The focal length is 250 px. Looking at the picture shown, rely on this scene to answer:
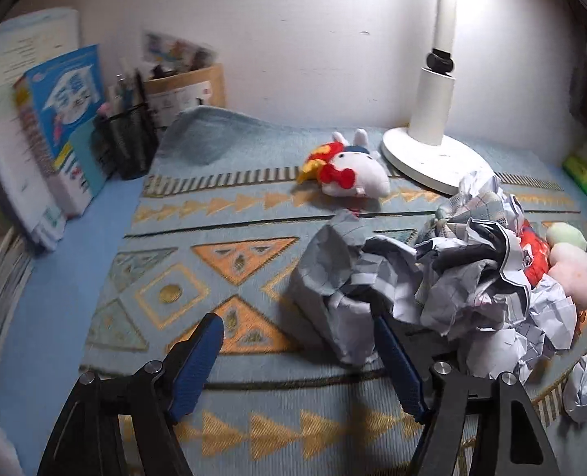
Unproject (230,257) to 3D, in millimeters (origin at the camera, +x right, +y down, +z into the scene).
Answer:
(-47, 15, 183)

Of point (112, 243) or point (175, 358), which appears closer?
point (175, 358)

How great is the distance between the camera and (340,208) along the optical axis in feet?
0.707

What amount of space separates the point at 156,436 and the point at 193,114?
0.887 ft

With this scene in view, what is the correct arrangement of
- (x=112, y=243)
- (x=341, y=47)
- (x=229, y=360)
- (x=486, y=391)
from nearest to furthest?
(x=486, y=391) < (x=229, y=360) < (x=112, y=243) < (x=341, y=47)

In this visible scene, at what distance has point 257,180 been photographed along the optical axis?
25.1cm

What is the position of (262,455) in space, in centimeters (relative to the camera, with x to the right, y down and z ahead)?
(-1.6, 11.0, 9.1)

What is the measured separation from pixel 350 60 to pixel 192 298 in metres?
0.332

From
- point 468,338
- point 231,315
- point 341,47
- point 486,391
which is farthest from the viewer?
point 341,47

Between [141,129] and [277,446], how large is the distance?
34.6 centimetres

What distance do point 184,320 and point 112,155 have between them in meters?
0.279

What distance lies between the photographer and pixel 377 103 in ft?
1.015

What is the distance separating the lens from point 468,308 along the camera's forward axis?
0.085 metres

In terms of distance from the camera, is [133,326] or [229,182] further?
[229,182]

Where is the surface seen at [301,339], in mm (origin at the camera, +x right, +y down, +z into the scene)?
(4, 59, 138)

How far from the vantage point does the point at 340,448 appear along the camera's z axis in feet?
0.301

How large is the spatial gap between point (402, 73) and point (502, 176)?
0.683ft

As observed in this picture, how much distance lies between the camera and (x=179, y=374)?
67 mm

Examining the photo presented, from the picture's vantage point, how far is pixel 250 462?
3.45 inches

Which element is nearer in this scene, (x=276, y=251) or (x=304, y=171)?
(x=276, y=251)

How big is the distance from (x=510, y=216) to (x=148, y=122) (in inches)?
15.19

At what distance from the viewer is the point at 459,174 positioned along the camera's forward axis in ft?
0.757

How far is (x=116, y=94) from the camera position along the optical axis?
0.211m
